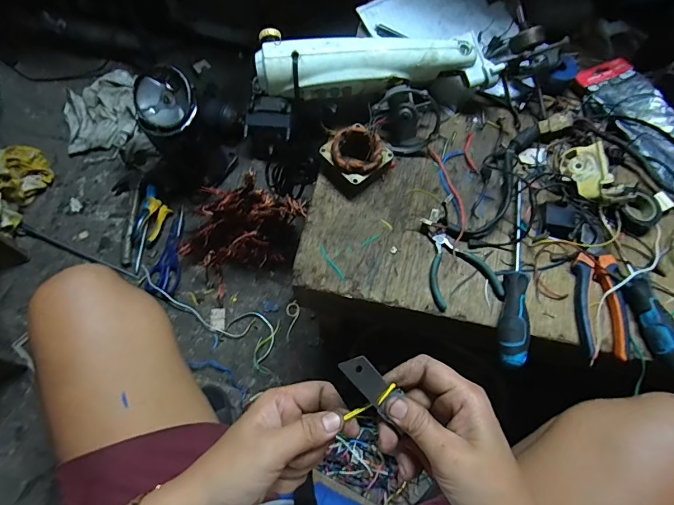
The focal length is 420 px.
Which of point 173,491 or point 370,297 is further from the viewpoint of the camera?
point 370,297

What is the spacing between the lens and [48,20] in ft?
3.730

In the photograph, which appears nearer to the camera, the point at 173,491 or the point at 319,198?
the point at 173,491

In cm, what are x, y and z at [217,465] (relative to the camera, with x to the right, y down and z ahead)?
(-7.7, 13.7, 27.0)

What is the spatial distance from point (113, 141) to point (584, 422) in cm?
105.7

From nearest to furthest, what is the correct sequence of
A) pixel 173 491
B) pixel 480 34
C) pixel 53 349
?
1. pixel 173 491
2. pixel 53 349
3. pixel 480 34

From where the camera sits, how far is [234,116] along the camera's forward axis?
958mm

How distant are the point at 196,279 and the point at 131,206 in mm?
219

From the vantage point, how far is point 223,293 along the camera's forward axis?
856 mm

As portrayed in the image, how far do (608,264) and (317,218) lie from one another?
370 millimetres

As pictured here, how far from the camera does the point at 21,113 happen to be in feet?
3.406

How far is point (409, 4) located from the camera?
64.5cm

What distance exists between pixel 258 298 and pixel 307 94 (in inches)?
17.30

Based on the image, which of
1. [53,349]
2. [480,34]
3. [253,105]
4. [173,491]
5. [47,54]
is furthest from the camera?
[47,54]

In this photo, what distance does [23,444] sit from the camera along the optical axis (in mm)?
740

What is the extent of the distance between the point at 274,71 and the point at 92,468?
491mm

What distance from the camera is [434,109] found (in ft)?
1.821

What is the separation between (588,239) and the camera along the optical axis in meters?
0.533

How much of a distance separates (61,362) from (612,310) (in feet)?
2.036

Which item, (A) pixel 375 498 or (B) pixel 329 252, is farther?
(A) pixel 375 498

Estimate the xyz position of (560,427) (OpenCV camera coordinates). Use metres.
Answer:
(0.230, 0.181, 0.431)

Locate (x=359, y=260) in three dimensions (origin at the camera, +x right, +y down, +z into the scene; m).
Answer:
(0.029, 0.010, 0.538)

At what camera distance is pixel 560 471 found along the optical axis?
1.330 feet
